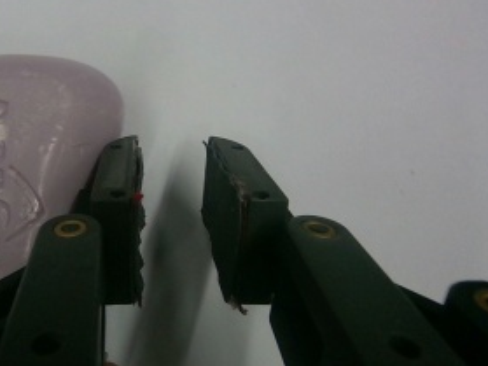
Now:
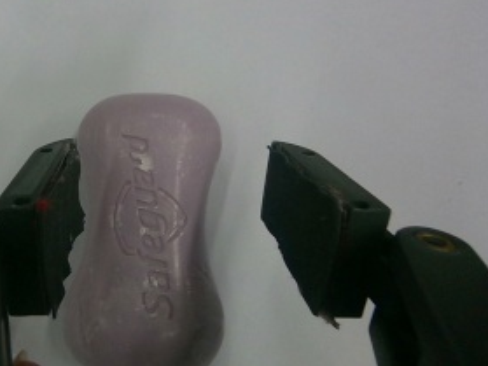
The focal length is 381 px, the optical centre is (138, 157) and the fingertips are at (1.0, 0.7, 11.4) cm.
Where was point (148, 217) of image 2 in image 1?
out of view
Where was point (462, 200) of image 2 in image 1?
[412, 191]
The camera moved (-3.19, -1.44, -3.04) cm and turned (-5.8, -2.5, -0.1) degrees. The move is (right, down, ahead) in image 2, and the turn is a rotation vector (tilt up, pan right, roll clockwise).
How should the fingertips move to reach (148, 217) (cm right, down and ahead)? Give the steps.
Same point in image 1: out of view, so can't triangulate
Depth by eye: about 9.9 cm
Right of the camera = (x - centre x) * depth / focal length = (148 - 138) * 9.9 / 381 = 0.3 cm
Down from the camera = (y - centre y) * depth / focal length = (217 - 157) * 9.9 / 381 = 1.6 cm
Offset = (right, down, depth) - fingertips = (0.3, 1.6, 9.9) - (1.0, 0.7, 11.4) = (-0.7, 0.9, -1.5) cm
If I closed now, would that point be between the fingertips? yes
